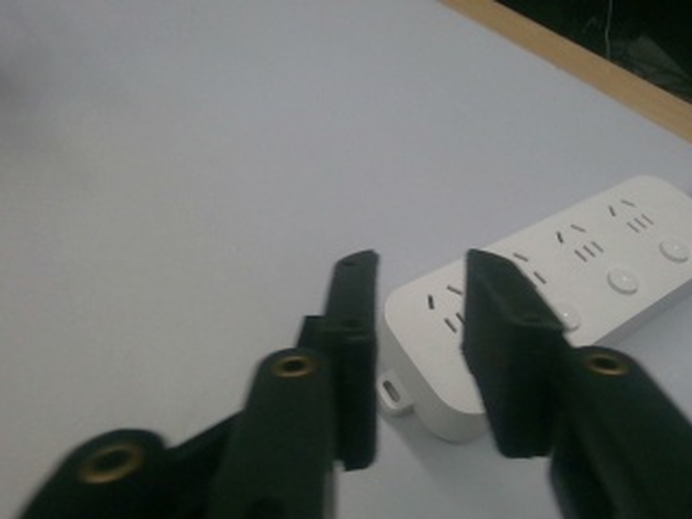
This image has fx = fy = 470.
true distance the point at [651, 113] to the strip @ [604, 269] - 249 mm
distance from camera to the strip @ [604, 269] - 224 mm
distance between the point at [396, 483] and the point at [582, 96] - 346 mm
the point at [667, 42] range from camera - 1510 mm
depth reading for the point at [396, 483] - 191 mm
distance camera to the point at [100, 74] - 367 mm
